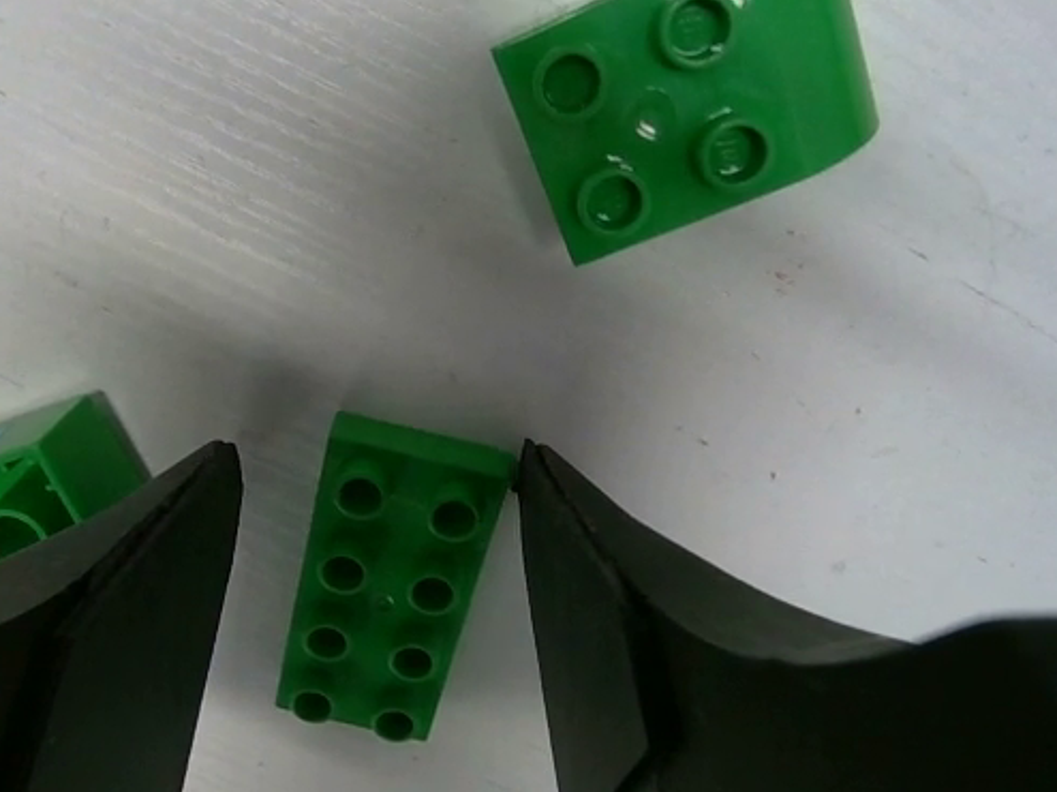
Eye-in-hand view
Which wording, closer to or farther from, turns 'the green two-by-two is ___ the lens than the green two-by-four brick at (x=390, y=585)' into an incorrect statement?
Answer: farther from
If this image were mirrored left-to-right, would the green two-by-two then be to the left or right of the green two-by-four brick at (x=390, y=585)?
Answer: left
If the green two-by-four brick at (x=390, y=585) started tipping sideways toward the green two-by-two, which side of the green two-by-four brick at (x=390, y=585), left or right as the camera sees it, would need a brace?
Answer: right
